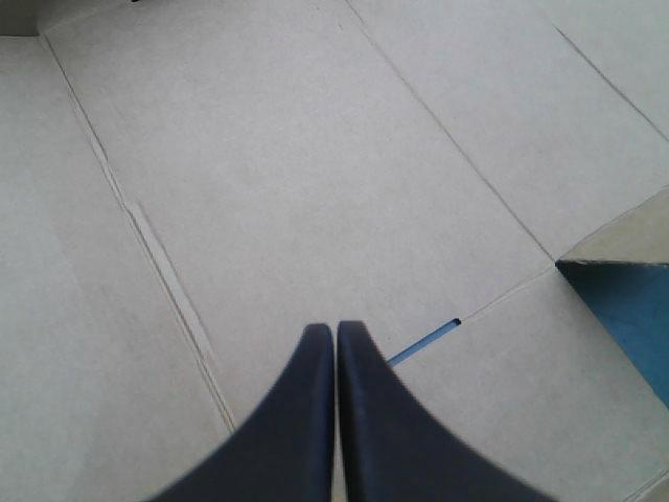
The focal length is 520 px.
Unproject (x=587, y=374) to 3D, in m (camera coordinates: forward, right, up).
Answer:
(0.247, 0.122, -0.071)

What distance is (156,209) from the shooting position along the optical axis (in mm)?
275

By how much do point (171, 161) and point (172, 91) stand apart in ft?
0.153

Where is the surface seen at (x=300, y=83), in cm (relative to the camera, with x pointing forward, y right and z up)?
(30.8, -1.8, 8.5)

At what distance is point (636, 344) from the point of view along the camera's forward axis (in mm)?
251

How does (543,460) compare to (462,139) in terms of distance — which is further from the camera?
(462,139)

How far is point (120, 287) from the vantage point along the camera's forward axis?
259 millimetres

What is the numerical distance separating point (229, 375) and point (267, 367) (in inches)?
0.70

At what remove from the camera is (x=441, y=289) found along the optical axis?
0.858ft

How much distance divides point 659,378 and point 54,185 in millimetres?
318

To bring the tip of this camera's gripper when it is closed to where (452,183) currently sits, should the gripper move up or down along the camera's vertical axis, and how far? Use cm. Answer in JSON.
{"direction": "up", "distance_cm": 5.4}

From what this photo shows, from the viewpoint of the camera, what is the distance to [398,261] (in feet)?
0.875

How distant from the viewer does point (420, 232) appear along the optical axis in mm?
273

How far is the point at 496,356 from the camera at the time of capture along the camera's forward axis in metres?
0.249

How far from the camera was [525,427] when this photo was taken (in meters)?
0.238

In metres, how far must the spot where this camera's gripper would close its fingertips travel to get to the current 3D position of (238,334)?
0.141

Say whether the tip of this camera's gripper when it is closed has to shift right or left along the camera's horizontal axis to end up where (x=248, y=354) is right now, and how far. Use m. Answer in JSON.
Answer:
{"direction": "left", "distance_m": 0.041}

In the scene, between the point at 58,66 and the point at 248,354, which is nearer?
the point at 248,354

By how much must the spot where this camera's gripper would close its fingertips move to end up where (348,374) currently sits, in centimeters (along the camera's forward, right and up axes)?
(-2.8, 0.2, 0.5)

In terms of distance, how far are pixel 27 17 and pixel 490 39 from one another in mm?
283

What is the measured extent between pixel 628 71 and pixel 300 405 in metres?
0.321

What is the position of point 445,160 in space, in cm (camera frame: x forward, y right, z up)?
(29.0, 6.5, 3.6)

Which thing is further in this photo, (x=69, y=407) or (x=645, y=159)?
(x=645, y=159)

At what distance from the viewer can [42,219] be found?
272 mm

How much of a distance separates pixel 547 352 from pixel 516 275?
40 millimetres
